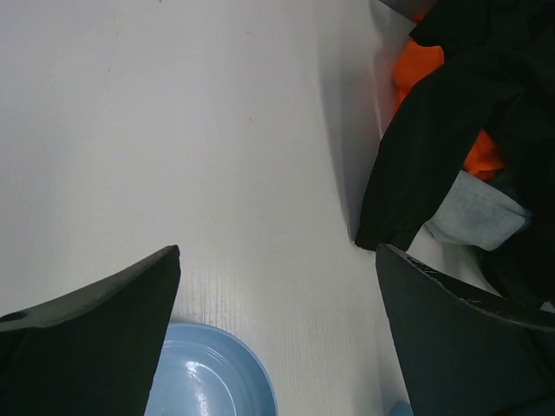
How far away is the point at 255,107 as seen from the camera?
1.286ft

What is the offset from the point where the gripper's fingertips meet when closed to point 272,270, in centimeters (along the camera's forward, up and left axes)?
(21.6, -4.7, 0.7)

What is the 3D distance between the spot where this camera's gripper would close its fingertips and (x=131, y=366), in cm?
7.1

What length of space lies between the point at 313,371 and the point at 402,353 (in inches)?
11.26

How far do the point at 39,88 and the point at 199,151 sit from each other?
13.9 centimetres

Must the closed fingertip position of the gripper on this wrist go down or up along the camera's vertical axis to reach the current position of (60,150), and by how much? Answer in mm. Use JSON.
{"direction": "up", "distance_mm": 66}

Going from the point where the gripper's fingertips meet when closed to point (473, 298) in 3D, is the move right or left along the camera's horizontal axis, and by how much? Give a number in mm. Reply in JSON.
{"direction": "right", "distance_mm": 50}

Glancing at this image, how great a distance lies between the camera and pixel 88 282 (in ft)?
0.87

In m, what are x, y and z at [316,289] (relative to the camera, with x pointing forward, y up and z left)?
(0.396, -0.092, -0.043)

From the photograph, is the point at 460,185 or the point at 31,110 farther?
the point at 460,185

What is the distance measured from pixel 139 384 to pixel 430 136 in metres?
0.40

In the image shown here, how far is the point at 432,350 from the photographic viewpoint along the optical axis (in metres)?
0.09

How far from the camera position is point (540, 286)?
1.854ft

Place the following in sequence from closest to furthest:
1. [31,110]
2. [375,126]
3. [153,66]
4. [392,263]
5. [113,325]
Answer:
[113,325] → [392,263] → [31,110] → [153,66] → [375,126]

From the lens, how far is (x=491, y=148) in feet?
1.57

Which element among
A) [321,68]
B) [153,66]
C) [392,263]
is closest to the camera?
[392,263]

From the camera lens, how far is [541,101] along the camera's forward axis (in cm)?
48.7

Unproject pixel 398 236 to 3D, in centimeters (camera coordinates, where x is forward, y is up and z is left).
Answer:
(44.1, -3.3, -15.4)

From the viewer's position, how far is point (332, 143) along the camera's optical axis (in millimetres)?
456

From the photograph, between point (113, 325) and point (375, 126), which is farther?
point (375, 126)

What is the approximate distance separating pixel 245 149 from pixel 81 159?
6.30 inches

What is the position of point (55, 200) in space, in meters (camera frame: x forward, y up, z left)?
(0.263, 0.008, 0.176)

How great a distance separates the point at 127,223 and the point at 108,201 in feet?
0.08

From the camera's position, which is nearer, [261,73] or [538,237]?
[261,73]

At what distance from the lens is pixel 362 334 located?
424mm

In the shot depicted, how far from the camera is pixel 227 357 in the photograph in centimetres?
31.0

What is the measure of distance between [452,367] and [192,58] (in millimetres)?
364
